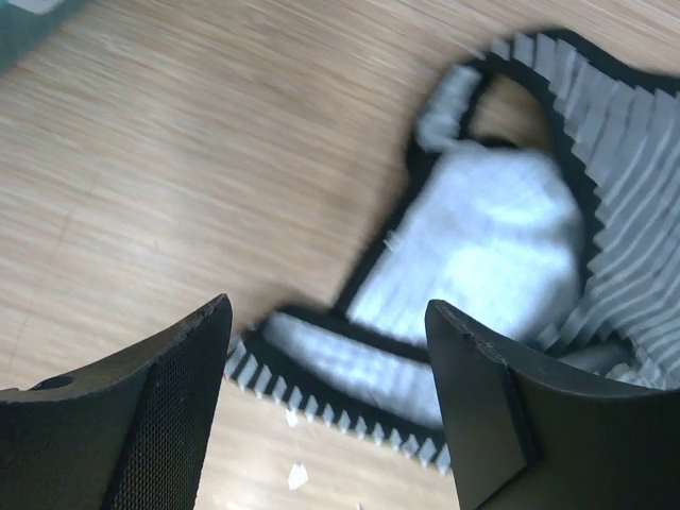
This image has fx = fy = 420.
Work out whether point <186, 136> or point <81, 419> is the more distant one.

point <186, 136>

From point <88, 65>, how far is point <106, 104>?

0.019 m

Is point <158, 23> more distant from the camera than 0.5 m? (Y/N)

N

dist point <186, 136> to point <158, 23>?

0.051 m

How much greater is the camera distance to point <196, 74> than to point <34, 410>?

0.145 m

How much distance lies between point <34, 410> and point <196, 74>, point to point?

0.182 m

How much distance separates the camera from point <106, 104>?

0.198 m

